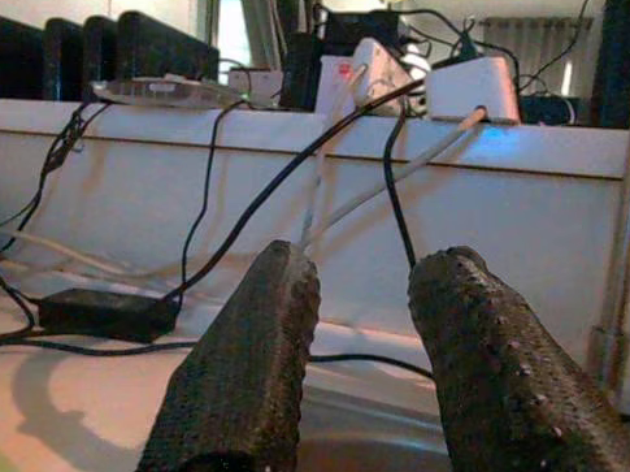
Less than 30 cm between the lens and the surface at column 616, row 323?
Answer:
No
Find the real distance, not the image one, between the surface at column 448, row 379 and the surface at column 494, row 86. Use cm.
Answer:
35.3 cm
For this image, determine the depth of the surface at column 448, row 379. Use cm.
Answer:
8.1 cm
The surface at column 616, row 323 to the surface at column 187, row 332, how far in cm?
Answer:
38.8 cm
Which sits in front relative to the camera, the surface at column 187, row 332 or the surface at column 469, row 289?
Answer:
The surface at column 469, row 289
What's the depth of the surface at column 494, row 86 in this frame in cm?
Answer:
38.7 cm
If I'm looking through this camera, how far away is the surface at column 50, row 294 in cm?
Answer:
60.2 cm
